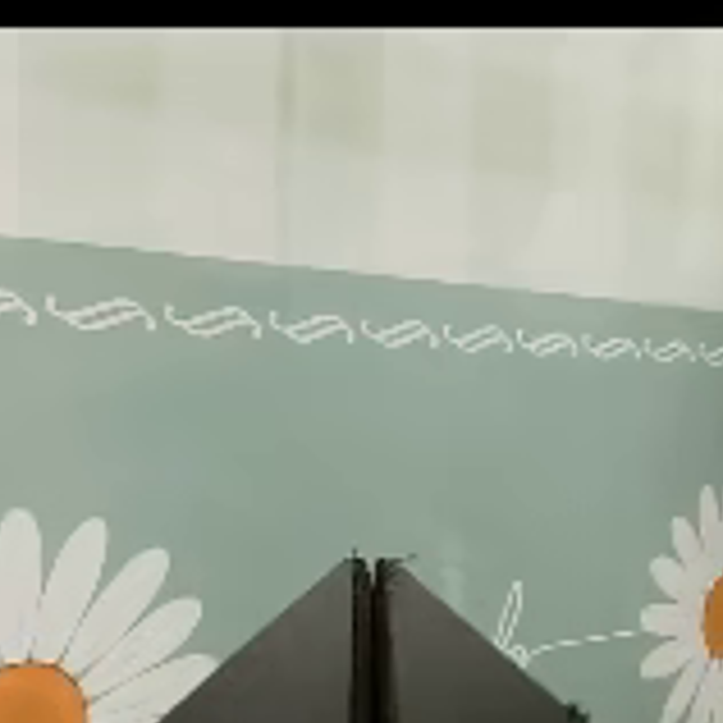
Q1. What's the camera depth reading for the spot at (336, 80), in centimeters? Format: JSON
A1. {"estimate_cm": 34.9}

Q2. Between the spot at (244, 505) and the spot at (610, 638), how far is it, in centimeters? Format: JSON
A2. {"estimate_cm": 17.3}

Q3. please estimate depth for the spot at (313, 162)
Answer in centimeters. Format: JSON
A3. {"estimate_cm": 34.4}

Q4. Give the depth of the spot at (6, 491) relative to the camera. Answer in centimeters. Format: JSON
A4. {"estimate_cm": 28.8}

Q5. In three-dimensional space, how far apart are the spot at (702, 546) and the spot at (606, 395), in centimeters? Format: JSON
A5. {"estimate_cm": 8.7}

